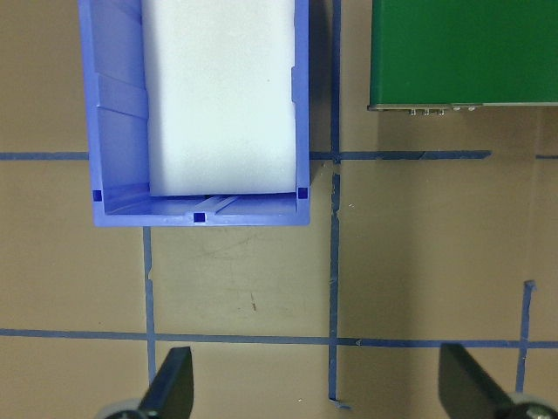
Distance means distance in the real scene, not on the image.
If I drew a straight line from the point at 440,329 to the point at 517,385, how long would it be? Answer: 12.4 centimeters
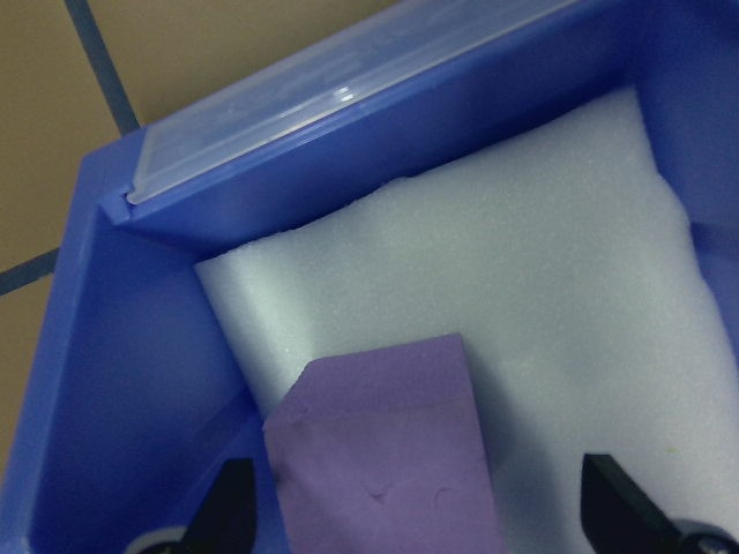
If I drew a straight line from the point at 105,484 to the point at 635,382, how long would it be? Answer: 17.4 centimeters
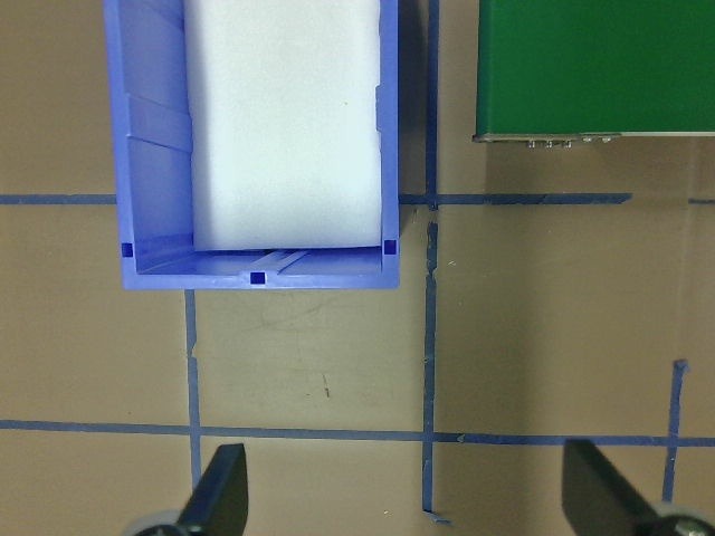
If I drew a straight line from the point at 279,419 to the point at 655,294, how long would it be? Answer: 38.8 centimeters
